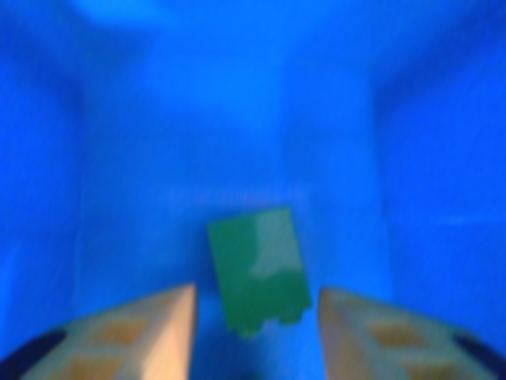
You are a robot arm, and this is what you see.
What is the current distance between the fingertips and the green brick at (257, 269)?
0.7 inches, roughly.
